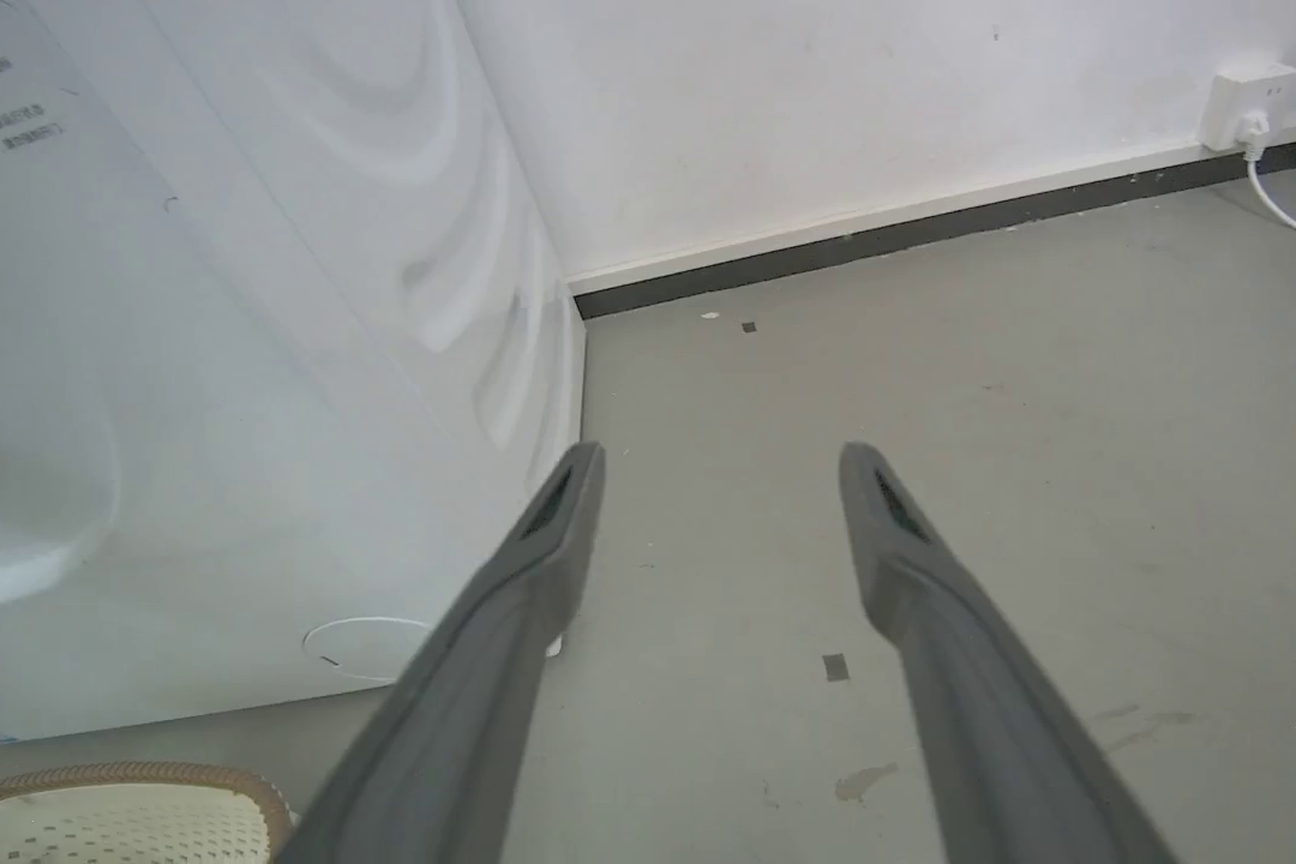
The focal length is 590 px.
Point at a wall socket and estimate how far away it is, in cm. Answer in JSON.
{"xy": [1254, 88], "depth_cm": 68.4}
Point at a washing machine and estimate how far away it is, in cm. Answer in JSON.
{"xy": [267, 331], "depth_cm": 23.4}
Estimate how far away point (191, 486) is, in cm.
29.0
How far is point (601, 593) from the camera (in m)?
0.544
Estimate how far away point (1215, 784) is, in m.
0.367
